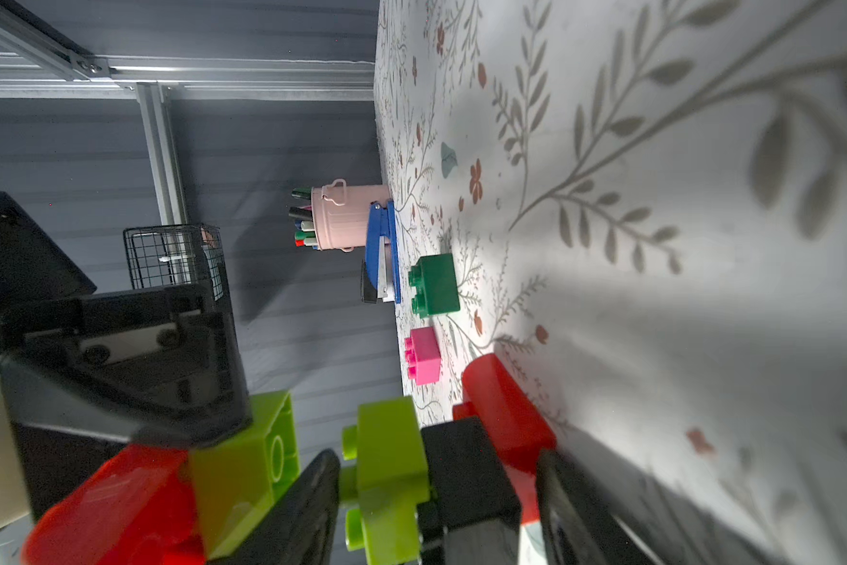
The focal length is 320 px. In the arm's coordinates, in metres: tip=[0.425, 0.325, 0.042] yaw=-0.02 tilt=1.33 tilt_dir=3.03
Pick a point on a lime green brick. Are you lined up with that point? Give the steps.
Lime green brick: at (388, 536)
Going straight down, the gripper lands at: (444, 468)
Gap right in the image ≈ 0.008 m, after correcting for the viewing angle (in raw pixels, the point is left of the landing spot)
Gap up in the image ≈ -0.008 m
Image right, in the arm's axes = (cos(yaw), sin(yaw)) = (cos(-0.02), sin(-0.02)) = (1.000, -0.020)
Image up, in the arm's axes = (-sin(yaw), cos(yaw)) = (0.020, 1.000)
Move = gap right × image right + gap up × image up = 0.008 × (1.000, -0.020) + (-0.008) × (0.020, 1.000) = (0.008, -0.008) m
Goal = tip + move = (0.425, 0.325) + (0.008, -0.008) = (0.433, 0.317) m
Length of the move = √(0.008² + (-0.008)²) = 0.011 m
Lined up (within 0.02 m)? 0.011 < 0.02, so yes
